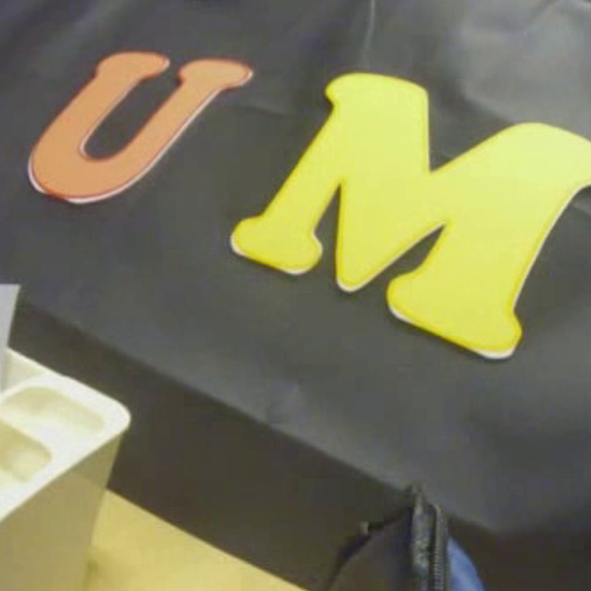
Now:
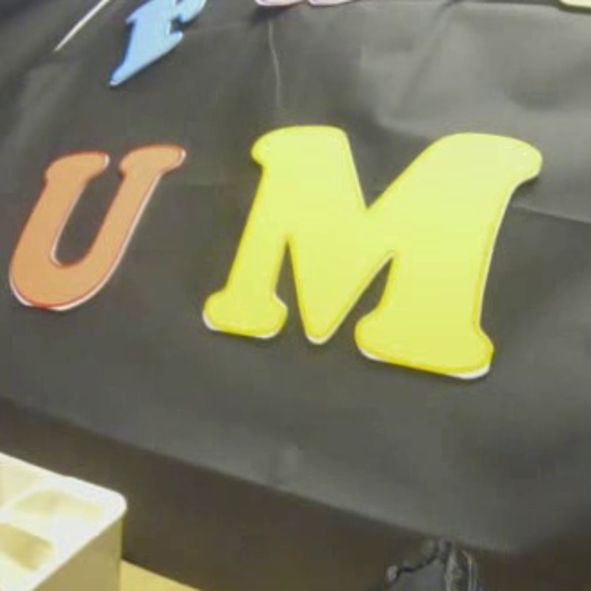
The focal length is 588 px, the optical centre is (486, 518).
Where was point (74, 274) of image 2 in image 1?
[100, 169]
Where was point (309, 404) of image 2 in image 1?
[324, 349]
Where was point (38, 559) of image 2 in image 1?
[24, 465]
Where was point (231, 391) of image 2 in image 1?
[243, 320]
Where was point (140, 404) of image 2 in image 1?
[138, 317]
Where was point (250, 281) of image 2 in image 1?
[291, 215]
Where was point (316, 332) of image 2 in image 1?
[348, 280]
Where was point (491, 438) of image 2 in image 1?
[499, 419]
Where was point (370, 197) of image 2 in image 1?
[436, 162]
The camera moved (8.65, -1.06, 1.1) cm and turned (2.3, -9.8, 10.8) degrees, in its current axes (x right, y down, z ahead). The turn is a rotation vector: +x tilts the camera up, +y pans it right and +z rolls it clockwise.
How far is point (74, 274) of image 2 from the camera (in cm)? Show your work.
Match in image 1: (100, 169)
Lens distortion: too large to triangulate
Depth ≈ 61.8 cm
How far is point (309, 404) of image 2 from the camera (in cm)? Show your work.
Match in image 1: (324, 349)
Lens distortion: too large to triangulate
Depth ≈ 60.7 cm
